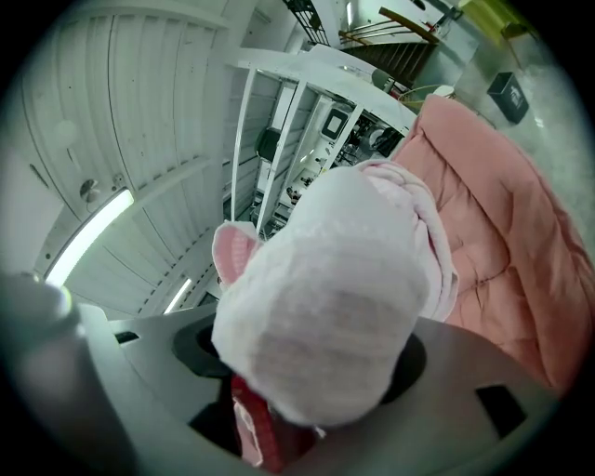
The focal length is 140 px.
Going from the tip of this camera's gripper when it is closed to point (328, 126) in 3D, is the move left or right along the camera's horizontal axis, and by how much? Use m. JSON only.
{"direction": "right", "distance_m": 0.278}

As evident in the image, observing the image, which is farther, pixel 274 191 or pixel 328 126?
pixel 274 191

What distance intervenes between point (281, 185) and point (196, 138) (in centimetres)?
148.7

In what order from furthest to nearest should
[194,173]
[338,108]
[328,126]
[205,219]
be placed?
[205,219] → [194,173] → [328,126] → [338,108]

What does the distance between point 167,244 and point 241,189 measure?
1.831m

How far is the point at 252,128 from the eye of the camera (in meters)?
1.174

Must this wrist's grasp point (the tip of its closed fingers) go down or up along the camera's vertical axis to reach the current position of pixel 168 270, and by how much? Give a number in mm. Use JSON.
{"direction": "down", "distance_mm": 704}

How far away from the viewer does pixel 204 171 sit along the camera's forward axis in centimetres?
210.5

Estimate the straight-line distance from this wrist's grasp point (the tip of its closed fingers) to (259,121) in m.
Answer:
1.682

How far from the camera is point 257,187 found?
7.172ft

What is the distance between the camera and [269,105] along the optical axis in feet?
3.815

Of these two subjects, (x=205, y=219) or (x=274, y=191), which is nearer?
(x=274, y=191)

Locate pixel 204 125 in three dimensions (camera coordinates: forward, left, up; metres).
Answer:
(1.543, 1.340, 1.585)

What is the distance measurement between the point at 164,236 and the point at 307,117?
108.09 inches

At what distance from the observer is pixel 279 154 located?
1099mm

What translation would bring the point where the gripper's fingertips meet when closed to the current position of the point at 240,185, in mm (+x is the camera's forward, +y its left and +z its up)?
(1520, 673, 650)

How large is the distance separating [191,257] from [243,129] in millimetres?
3057

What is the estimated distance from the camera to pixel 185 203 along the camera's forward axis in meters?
2.079

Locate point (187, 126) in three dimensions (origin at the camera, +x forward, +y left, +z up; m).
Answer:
(1.307, 1.428, 1.414)

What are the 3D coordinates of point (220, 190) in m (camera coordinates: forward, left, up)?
(2.515, 1.465, 0.856)

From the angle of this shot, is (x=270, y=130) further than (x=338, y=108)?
Yes

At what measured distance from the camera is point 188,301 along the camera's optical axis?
10.171 ft

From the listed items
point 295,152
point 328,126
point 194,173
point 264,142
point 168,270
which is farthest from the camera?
point 168,270

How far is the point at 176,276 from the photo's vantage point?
8.002 feet

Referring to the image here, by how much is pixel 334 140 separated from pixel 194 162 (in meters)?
2.013

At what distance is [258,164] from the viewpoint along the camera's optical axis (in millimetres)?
1824

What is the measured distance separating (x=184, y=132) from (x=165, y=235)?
1.674 metres
